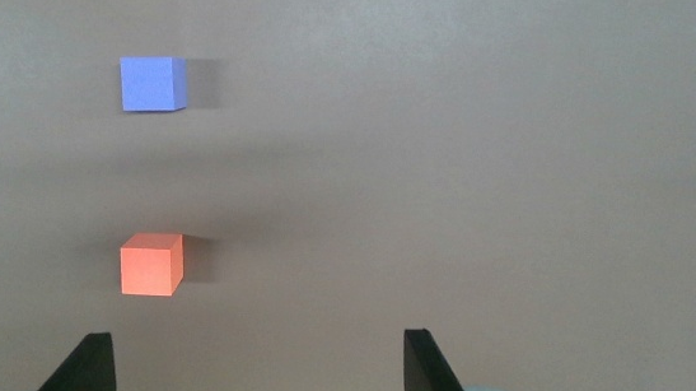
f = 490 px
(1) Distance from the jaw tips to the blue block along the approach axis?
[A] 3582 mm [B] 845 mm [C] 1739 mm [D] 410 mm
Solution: [D] 410 mm
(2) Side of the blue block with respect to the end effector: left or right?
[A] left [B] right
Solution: [A] left
